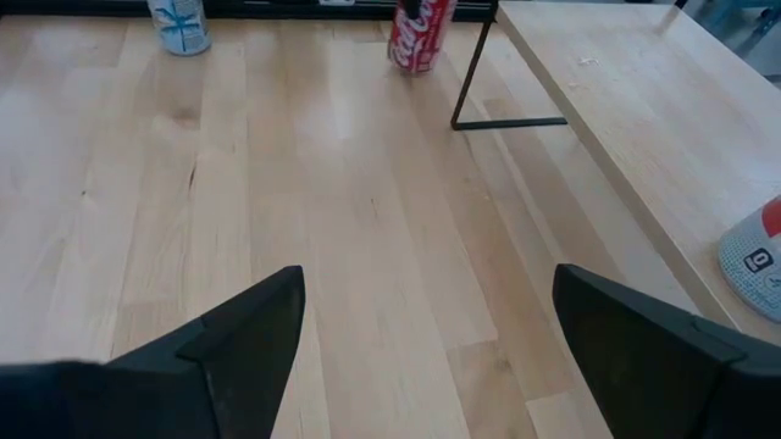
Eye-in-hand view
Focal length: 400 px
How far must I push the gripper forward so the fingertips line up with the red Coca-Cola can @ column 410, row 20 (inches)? 16.1 inches from the fingertips.
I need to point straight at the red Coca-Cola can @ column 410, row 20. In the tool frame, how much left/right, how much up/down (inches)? Move 0.5 inches to the right and 4.3 inches up.
